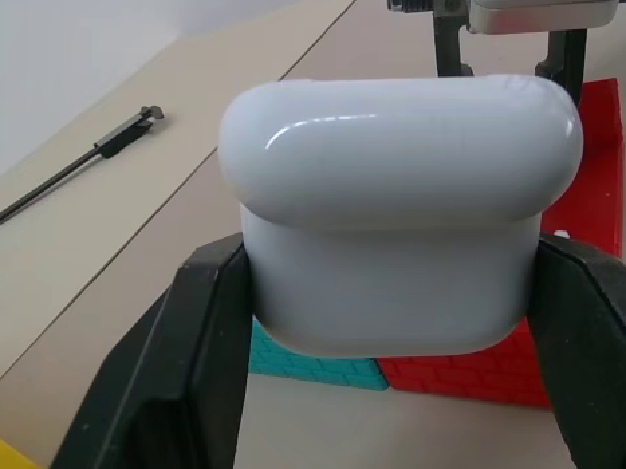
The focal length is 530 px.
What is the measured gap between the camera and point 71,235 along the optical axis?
16.48 inches

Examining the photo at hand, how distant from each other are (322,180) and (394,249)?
0.020 m

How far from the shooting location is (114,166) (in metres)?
0.506

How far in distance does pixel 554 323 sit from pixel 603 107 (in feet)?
0.592

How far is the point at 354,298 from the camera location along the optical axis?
0.087 m

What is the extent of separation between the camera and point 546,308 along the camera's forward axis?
3.39 inches

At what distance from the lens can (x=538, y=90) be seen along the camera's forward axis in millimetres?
70

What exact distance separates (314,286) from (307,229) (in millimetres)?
13

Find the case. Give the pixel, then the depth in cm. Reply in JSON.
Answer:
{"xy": [397, 221], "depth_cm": 7.5}

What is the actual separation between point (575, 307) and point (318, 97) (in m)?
0.048

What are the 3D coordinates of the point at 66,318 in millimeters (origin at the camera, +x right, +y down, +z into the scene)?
(-147, 50, 321)

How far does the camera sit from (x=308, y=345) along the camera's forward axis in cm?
9.3

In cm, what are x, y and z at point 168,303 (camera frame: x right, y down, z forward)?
(-2.0, 1.0, 7.4)

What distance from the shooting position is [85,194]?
18.78 inches

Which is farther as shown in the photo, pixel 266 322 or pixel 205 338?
pixel 266 322

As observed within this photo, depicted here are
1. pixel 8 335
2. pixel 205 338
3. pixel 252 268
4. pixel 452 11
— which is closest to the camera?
pixel 205 338

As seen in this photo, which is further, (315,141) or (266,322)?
(266,322)

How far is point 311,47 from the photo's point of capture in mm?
556
